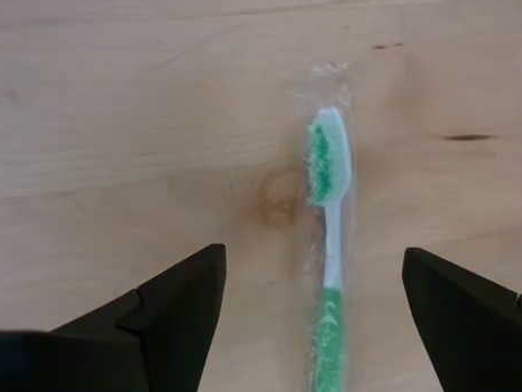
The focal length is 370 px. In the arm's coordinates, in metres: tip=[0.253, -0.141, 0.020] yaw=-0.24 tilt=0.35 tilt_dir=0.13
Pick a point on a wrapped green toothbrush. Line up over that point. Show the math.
Wrapped green toothbrush: pixel (327, 267)
Where the gripper would land: (281, 231)
Gap right in the image ≈ 0.018 m
Gap up in the image ≈ -0.016 m
Image right, in the arm's axes = (cos(yaw), sin(yaw)) = (cos(-0.24), sin(-0.24)) = (0.971, -0.238)
Image up, in the arm's axes = (-sin(yaw), cos(yaw)) = (0.238, 0.971)
Move = gap right · image right + gap up · image up = 0.018 · (0.971, -0.238) + (-0.016) · (0.238, 0.971) = (0.014, -0.020) m
New position = tip + move = (0.253, -0.141) + (0.014, -0.020) = (0.267, -0.161) m
Distance to move = √(0.014² + (-0.020)²) = 0.024 m
Lined up to begin with (within 0.02 m)? 0.024 ≥ 0.02, so no
